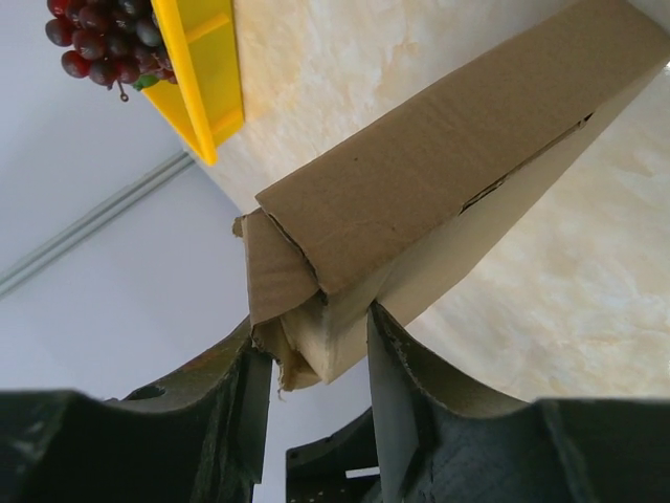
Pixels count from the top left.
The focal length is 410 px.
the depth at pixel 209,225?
approx. 88.2 centimeters
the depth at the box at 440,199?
approx. 10.8 centimeters
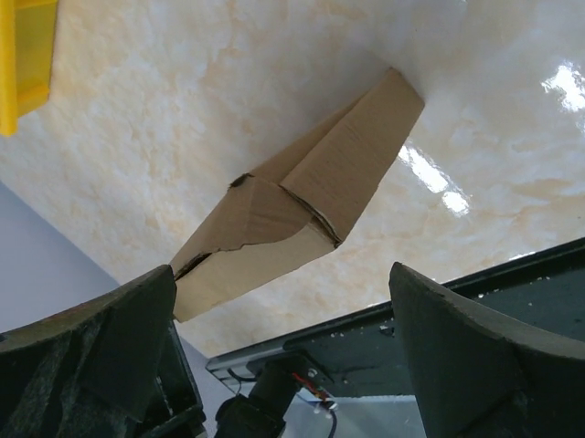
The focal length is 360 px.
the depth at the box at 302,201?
approx. 13.3 centimeters
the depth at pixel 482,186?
approx. 23.1 centimeters
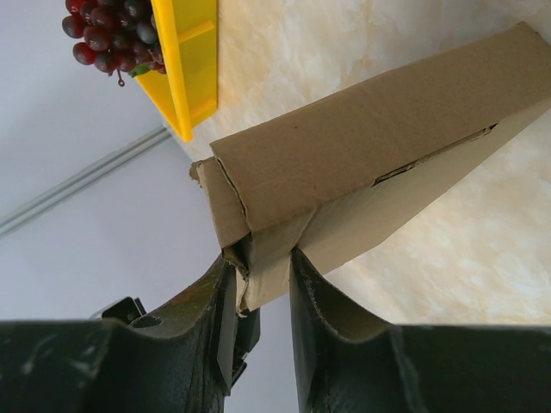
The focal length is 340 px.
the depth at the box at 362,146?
approx. 10.0 centimeters
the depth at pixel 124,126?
approx. 80.2 centimeters
